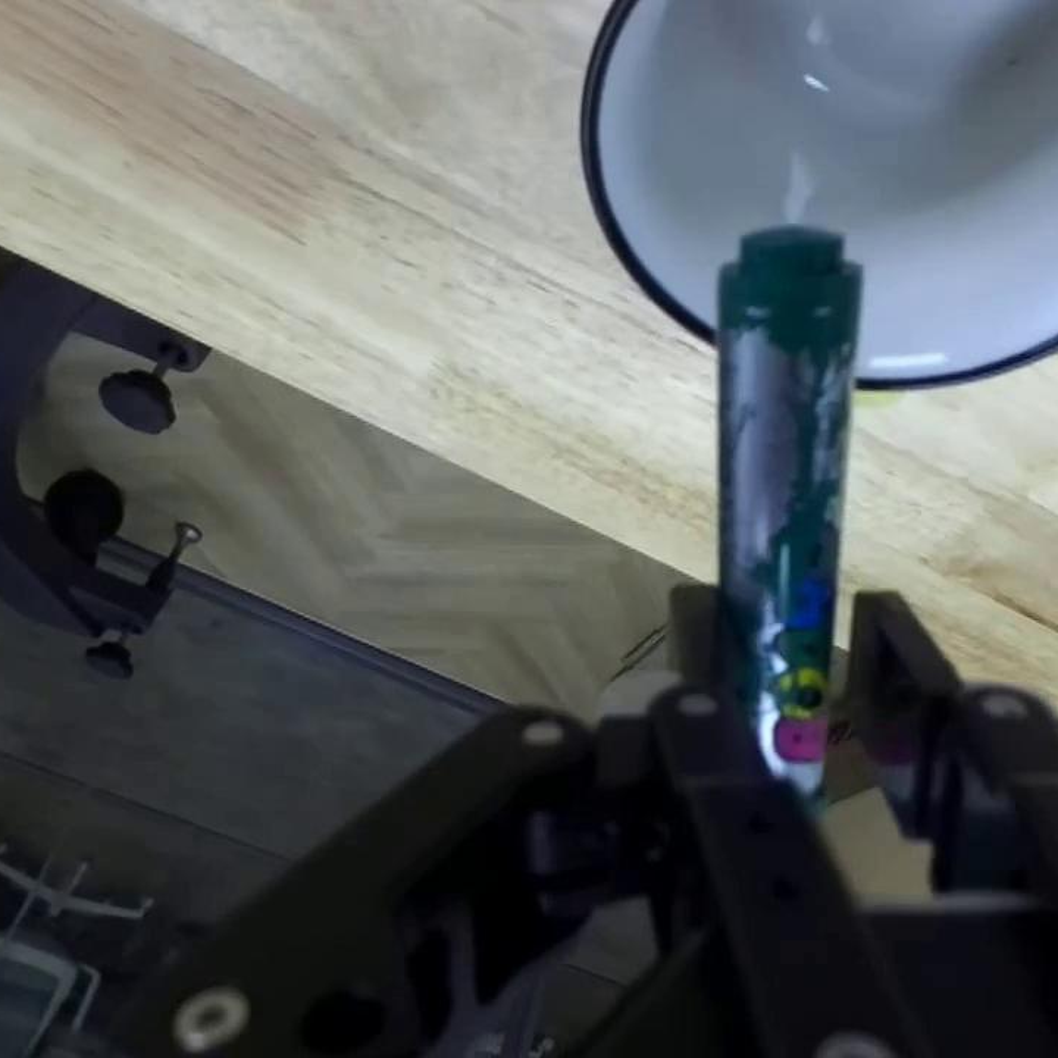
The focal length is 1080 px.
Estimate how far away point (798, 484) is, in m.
0.144
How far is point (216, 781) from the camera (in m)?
2.755
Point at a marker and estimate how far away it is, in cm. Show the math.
Pixel: (781, 412)
Edges: (719, 507), (842, 516)
Apparent span = √((842 − 719)² + (516 − 507)²) = 123 px
True span ≈ 1.7 cm
Distance = focal length × true span ÷ apparent span = 1080 × 1.7 ÷ 123 = 14.9 cm
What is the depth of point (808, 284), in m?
0.133
